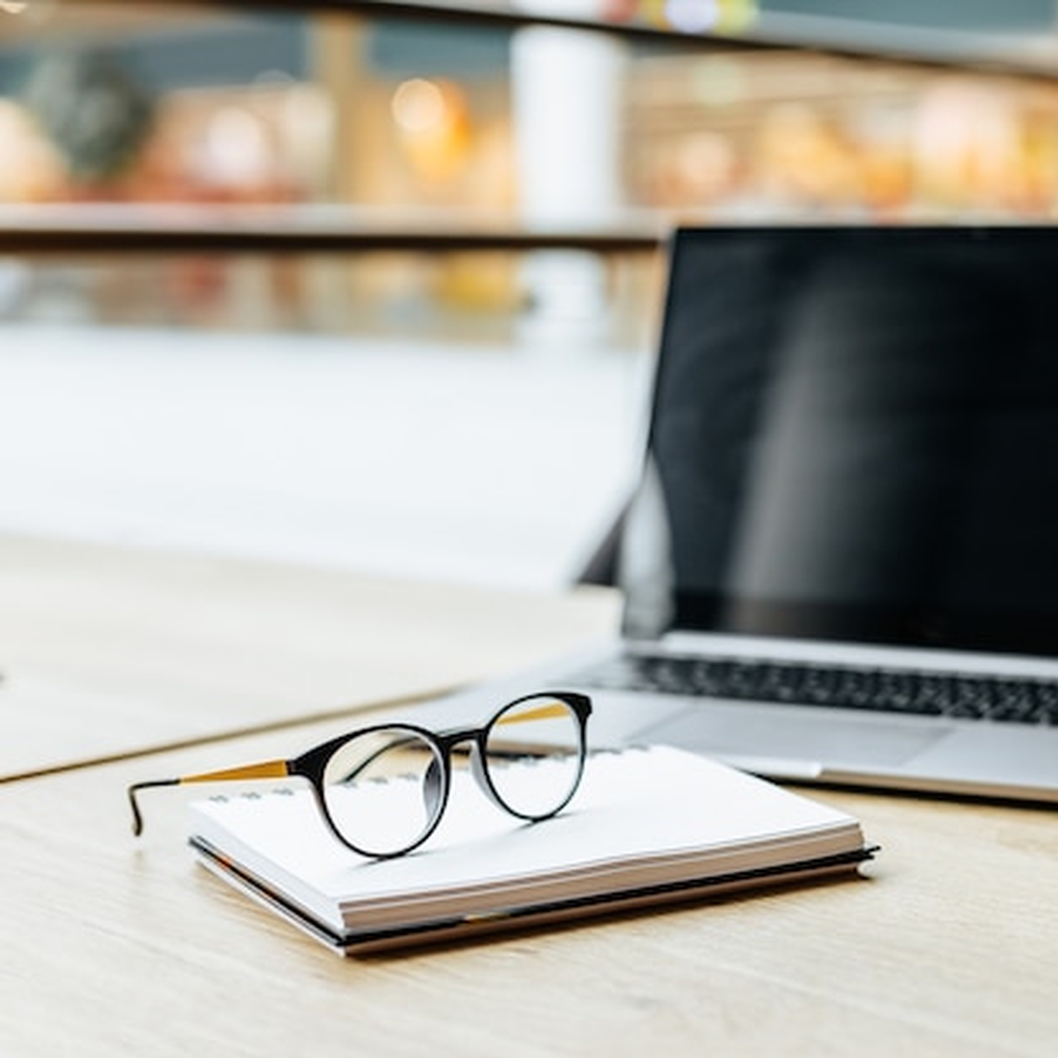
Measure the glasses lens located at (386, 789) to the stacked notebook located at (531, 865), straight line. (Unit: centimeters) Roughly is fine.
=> 9 cm.
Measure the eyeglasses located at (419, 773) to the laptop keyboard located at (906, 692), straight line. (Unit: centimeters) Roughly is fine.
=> 23 cm.
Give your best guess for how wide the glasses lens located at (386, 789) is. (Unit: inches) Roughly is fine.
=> 2 in.
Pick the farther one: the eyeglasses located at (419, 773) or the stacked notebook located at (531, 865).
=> The eyeglasses.
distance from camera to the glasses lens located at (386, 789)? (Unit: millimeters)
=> 1138 mm.
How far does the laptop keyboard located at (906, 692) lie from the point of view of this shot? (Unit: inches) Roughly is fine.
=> 53 in.
